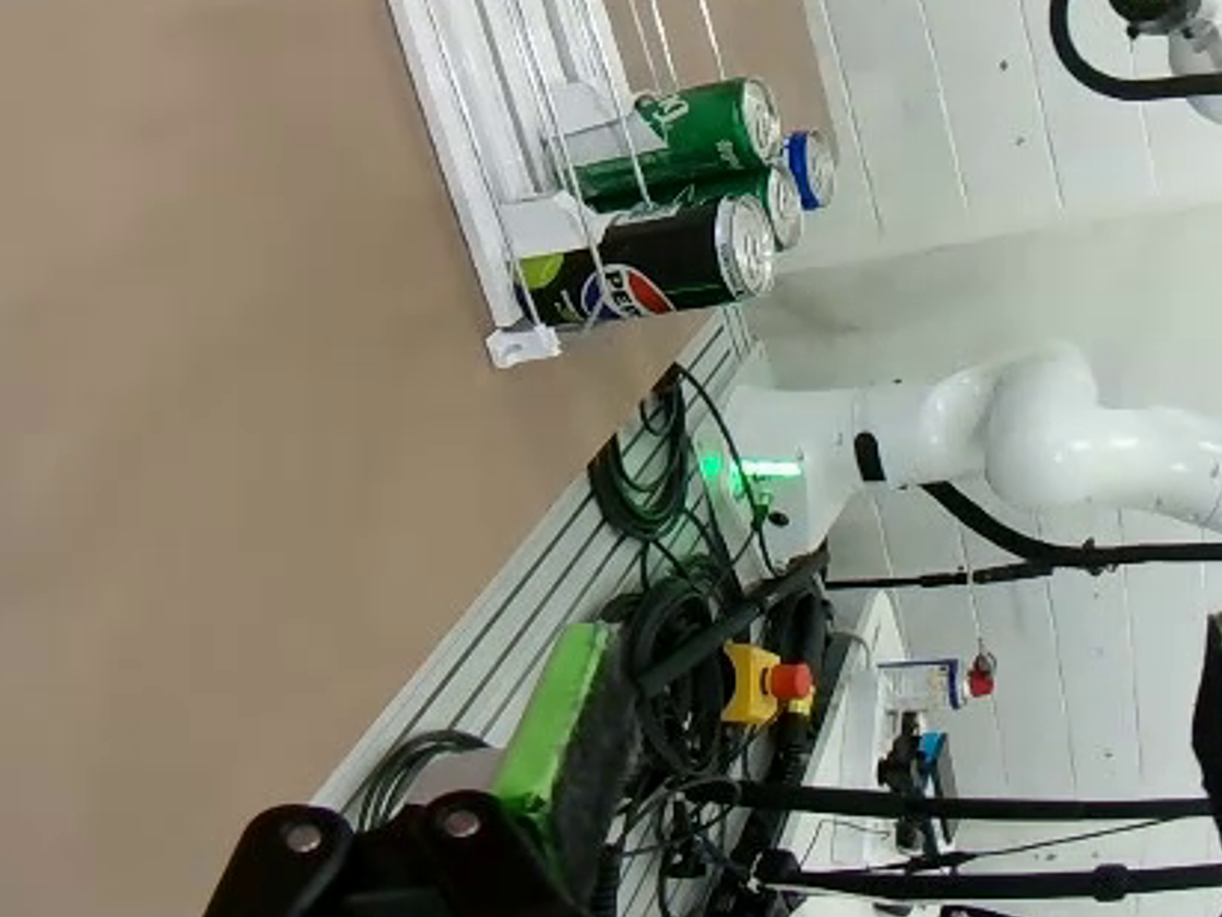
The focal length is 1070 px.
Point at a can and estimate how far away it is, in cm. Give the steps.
Location: (671, 259)
Endpoints: (523, 284), (771, 242)
Size in pixels = √((771 - 523)² + (284 - 242)²) = 252 px
Actual size ≈ 13.6 cm
Depth = focal length × actual size / size in pixels = 1070 × 13.6 / 252 = 57.7 cm
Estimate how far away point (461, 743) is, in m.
0.694
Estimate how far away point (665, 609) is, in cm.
92.8
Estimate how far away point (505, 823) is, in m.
0.096
